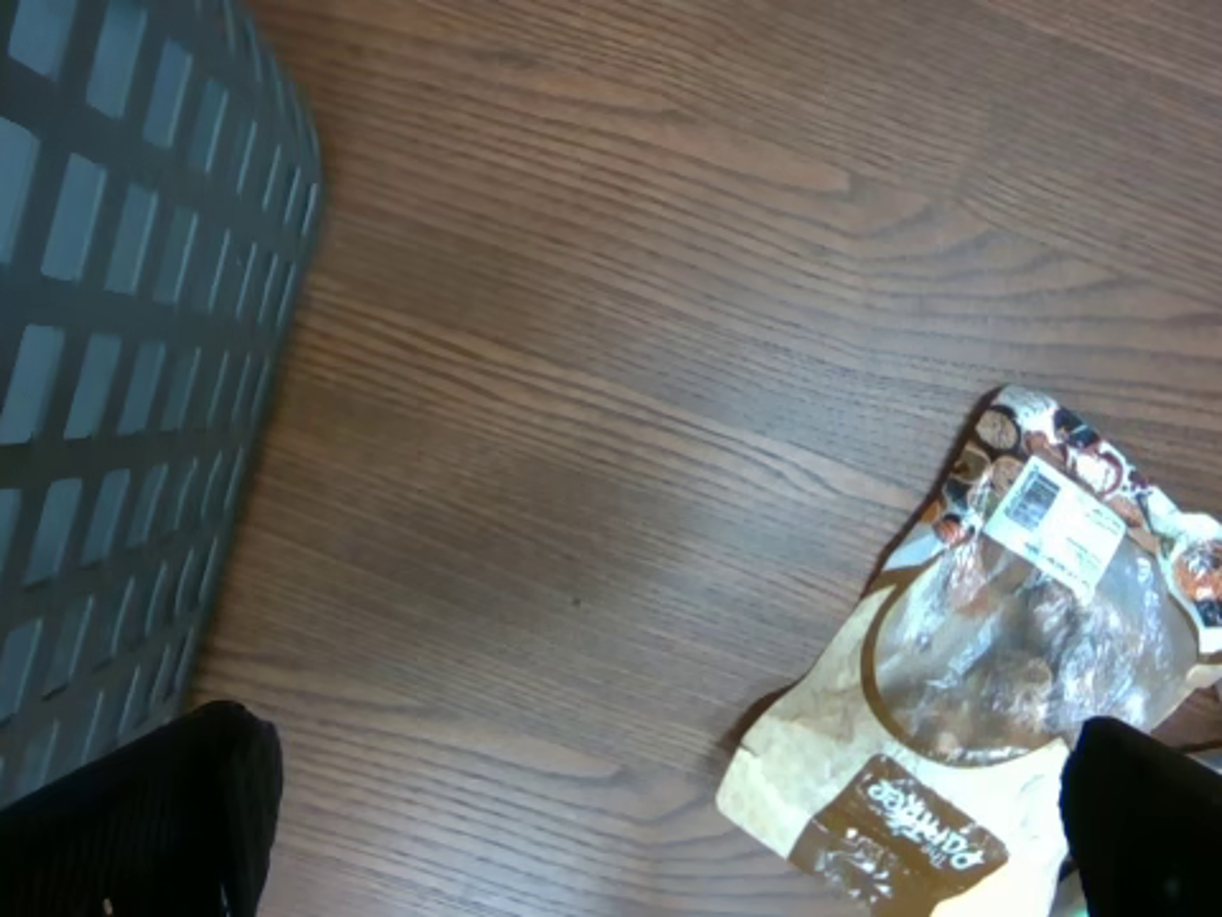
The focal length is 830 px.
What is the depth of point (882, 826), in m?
0.347
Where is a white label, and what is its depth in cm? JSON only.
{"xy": [1055, 526], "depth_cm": 34.6}
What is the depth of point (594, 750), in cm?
37.5
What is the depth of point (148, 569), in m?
0.275
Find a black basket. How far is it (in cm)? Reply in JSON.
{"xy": [87, 177], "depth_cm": 18.0}
